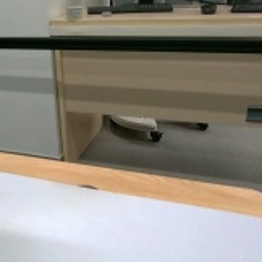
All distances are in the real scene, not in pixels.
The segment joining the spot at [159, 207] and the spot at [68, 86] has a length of 122.5 cm.
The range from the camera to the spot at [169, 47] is 110.3 cm.
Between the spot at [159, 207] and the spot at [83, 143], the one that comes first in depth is the spot at [159, 207].
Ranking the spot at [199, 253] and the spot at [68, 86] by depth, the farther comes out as the spot at [68, 86].
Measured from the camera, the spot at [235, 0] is 162.3 cm away.
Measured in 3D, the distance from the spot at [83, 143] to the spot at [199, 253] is 159.6 cm.
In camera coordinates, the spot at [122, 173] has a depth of 57.1 cm.
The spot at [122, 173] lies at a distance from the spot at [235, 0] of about 131.1 cm.
